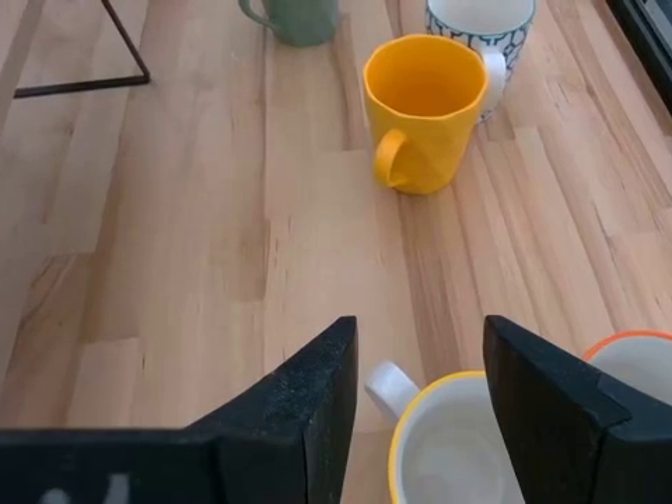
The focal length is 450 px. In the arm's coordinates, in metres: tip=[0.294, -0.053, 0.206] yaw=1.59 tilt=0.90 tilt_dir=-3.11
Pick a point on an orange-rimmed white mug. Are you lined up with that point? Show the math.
Orange-rimmed white mug: at (655, 361)
Spot straight below the gripper: (414, 422)
Gap right in the image ≈ 0.124 m
Gap up in the image ≈ 0.031 m
Image right, in the arm's axes = (cos(yaw), sin(yaw)) = (cos(1.59), sin(1.59)) = (-0.019, 1.000)
Image up, in the arm's axes = (-sin(yaw), cos(yaw)) = (-1.000, -0.019)
Move = gap right * image right + gap up * image up = 0.124 * (-0.019, 1.000) + 0.031 * (-1.000, -0.019) = (-0.033, 0.123) m
Target = tip + move = (0.294, -0.053) + (-0.033, 0.123) = (0.261, 0.070) m
Distance to move = sqrt((-0.033)^2 + 0.123^2) = 0.127 m
Lined up (within 0.02 m)? 0.127 >= 0.02, so no
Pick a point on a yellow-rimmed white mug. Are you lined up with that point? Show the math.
Yellow-rimmed white mug: at (450, 462)
Spot straight below the gripper: (414, 422)
Gap right in the image ≈ 0.023 m
Gap up in the image ≈ -0.009 m
Image right, in the arm's axes = (cos(yaw), sin(yaw)) = (cos(1.59), sin(1.59)) = (-0.019, 1.000)
Image up, in the arm's axes = (-sin(yaw), cos(yaw)) = (-1.000, -0.019)
Move = gap right * image right + gap up * image up = 0.023 * (-0.019, 1.000) + (-0.009) * (-1.000, -0.019) = (0.009, 0.023) m
Target = tip + move = (0.294, -0.053) + (0.009, 0.023) = (0.303, -0.030) m
Distance to move = sqrt(0.009^2 + 0.023^2) = 0.025 m
Lined up (within 0.02 m)? 0.025 >= 0.02, so no
